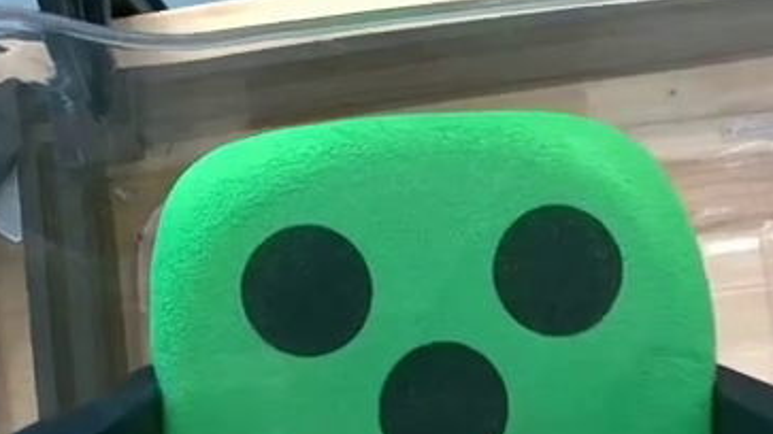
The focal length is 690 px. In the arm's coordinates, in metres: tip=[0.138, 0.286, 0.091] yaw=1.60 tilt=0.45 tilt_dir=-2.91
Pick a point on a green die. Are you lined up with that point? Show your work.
Green die: pixel (433, 324)
Where the gripper would land: (434, 379)
Gap right in the picture ≈ 0.000 m
Gap up in the picture ≈ 0.009 m
Picture right, in the arm's axes = (cos(yaw), sin(yaw)) = (cos(1.60), sin(1.60)) = (-0.029, 1.000)
Picture up, in the arm's axes = (-sin(yaw), cos(yaw)) = (-1.000, -0.029)
Move = gap right · picture right + gap up · picture up = 0.000 · (-0.029, 1.000) + 0.009 · (-1.000, -0.029) = (-0.009, 0.000) m
Target = tip + move = (0.138, 0.286) + (-0.009, 0.000) = (0.129, 0.286) m
Distance to move = √((-0.009)² + 0.000²) = 0.009 m
Lined up (within 0.02 m)? 0.009 < 0.02, so yes
